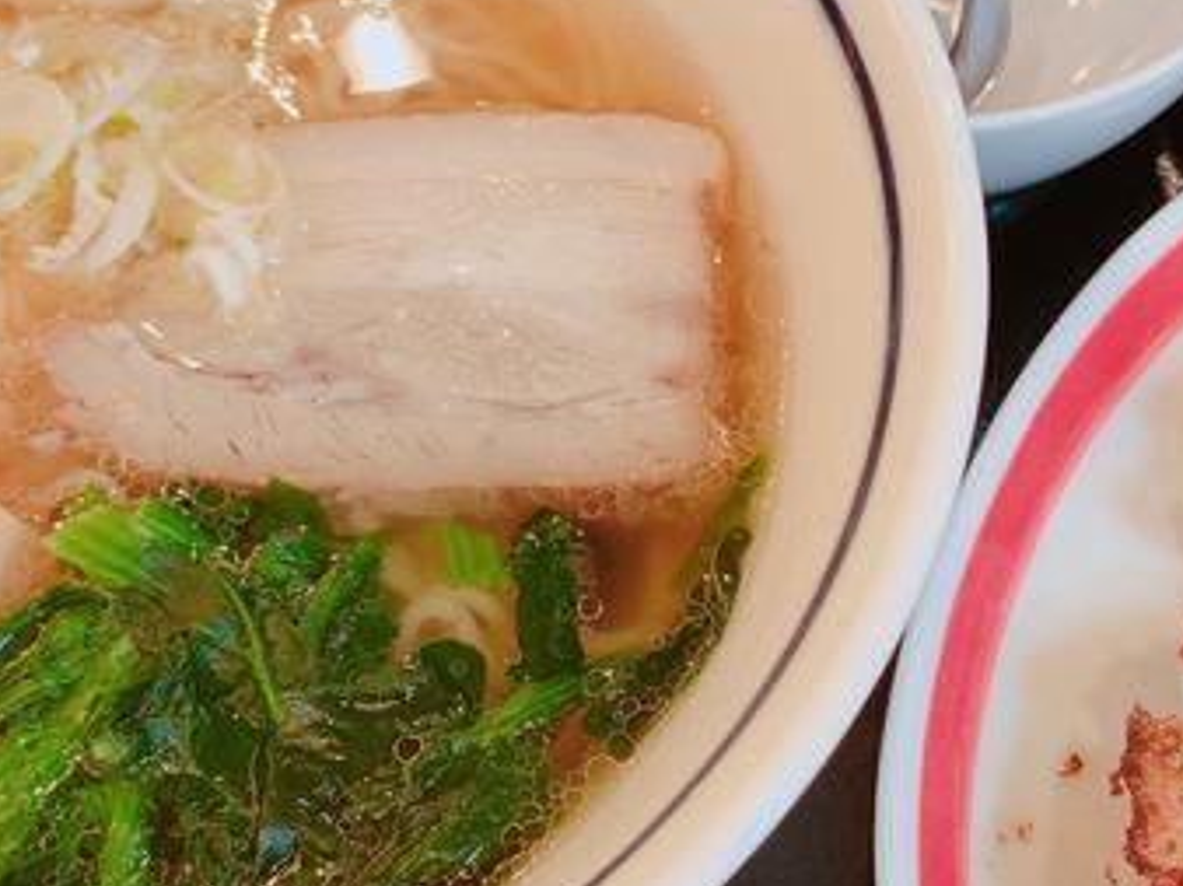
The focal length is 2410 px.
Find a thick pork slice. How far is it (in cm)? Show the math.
Location: (446, 320)
Endpoints: (68, 397), (712, 257)
Size in pixels = √((712 - 68)² + (397 - 257)²) = 659 px
Actual size ≈ 8.2 cm
Distance from the camera = focal length · actual size / size in pixels = 2410 · 8.2 / 659 = 30.0 cm
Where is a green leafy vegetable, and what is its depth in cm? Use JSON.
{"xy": [246, 768], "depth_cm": 27.1}
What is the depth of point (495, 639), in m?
0.282
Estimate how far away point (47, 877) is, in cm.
26.5
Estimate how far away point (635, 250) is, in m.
0.294
